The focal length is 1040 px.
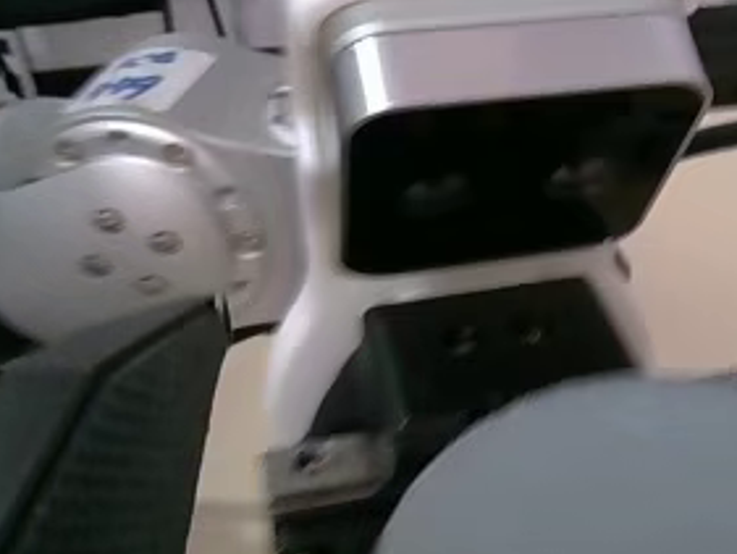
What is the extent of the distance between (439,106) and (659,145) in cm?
3.0

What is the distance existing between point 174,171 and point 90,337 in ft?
0.400

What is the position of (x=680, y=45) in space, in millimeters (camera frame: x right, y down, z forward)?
(33, -25, 106)

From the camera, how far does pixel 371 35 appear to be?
10.5cm

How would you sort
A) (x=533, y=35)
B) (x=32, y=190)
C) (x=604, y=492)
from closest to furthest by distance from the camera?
(x=604, y=492), (x=533, y=35), (x=32, y=190)

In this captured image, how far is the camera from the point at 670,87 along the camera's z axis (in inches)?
4.15

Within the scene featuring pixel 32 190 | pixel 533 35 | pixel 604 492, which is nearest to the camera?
pixel 604 492

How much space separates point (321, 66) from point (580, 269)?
5.2cm

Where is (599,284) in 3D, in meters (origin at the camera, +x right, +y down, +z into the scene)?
(0.033, 0.001, 0.145)

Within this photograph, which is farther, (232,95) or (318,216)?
(232,95)

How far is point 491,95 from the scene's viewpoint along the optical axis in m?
0.103

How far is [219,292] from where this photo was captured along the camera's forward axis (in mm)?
216

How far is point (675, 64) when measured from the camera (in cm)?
10.5

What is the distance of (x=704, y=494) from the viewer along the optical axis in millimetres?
72

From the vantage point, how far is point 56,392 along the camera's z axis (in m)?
0.075

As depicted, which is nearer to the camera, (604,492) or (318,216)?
(604,492)

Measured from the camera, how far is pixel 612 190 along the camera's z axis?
125 mm

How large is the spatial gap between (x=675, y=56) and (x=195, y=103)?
12.3 cm

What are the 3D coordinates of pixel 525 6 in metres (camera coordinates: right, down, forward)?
(0.016, -0.028, 0.106)

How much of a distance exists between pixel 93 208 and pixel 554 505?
6.09 inches

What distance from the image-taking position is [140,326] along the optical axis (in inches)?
3.48

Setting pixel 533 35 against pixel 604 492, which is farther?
pixel 533 35
